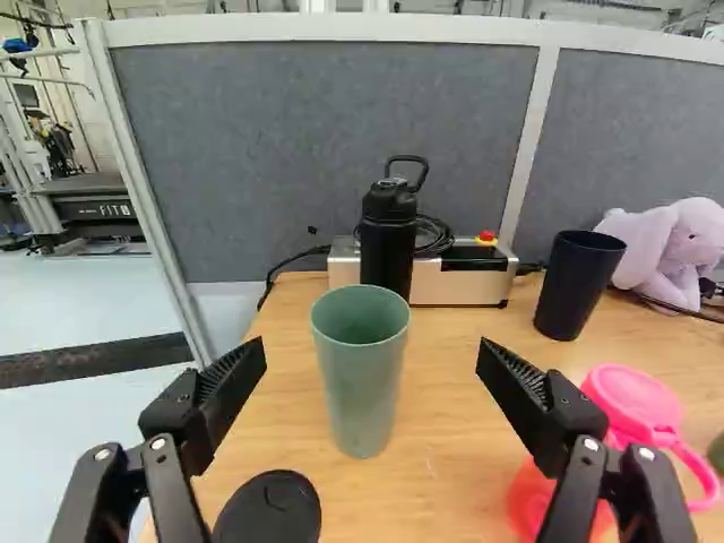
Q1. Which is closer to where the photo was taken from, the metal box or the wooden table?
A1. wooden table

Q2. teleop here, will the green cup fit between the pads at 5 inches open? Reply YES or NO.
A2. YES

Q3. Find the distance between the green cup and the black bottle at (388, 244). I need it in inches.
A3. 6.9

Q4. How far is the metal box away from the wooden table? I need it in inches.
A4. 10.3

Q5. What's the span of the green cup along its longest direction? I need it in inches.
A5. 6.9

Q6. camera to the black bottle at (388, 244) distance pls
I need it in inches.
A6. 13.0

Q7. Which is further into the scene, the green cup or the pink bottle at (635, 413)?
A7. green cup

